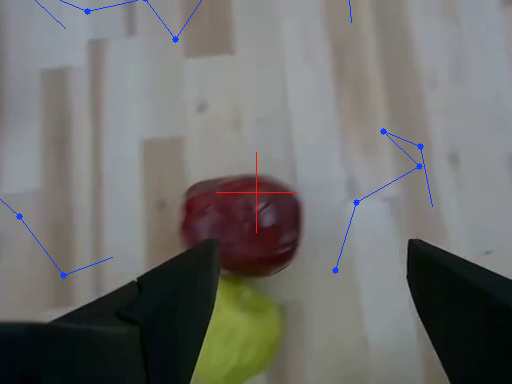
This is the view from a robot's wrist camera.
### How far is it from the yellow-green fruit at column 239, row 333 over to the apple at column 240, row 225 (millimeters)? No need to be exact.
~69 millimeters

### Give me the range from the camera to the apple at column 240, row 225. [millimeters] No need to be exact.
~233 millimeters

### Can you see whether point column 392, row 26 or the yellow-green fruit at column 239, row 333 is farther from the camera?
Point column 392, row 26

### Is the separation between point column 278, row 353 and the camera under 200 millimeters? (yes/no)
No

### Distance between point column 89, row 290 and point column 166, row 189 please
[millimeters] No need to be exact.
~104 millimeters

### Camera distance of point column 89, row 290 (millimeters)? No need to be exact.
~297 millimeters

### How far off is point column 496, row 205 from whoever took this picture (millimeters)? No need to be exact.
~294 millimeters

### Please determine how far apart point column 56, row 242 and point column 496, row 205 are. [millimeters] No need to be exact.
~386 millimeters

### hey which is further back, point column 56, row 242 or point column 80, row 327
Point column 56, row 242

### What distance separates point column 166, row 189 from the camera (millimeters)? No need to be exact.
~308 millimeters

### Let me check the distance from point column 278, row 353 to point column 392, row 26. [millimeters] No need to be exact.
~316 millimeters

